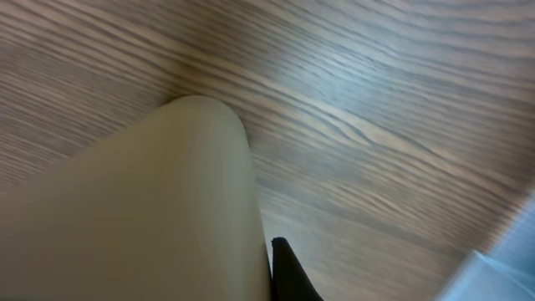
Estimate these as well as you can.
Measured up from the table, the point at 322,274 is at 0.0 centimeters.
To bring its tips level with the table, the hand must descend 11.7 centimeters.
